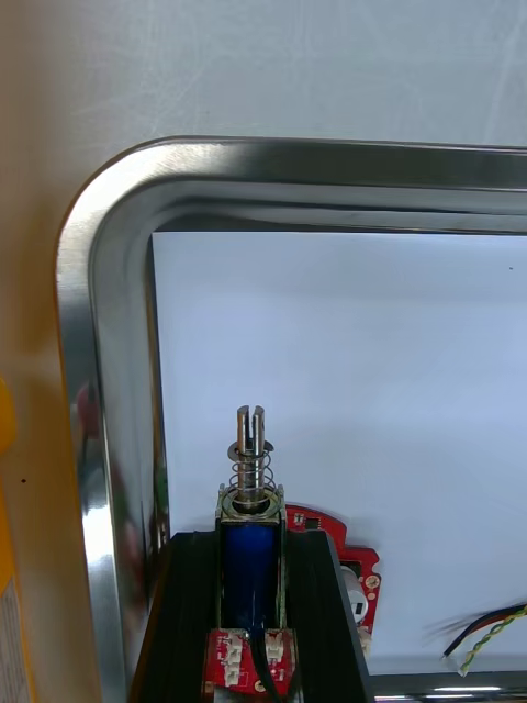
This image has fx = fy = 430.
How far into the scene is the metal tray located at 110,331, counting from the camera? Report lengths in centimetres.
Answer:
13.0 cm
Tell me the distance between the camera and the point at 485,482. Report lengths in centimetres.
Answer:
18.0 cm
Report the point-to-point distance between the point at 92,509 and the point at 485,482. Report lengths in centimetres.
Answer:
15.6 cm
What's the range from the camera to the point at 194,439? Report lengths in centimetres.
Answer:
16.7 cm
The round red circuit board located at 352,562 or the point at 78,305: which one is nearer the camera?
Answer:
the point at 78,305
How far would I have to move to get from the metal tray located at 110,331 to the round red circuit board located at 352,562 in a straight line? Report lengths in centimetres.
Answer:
13.6 cm
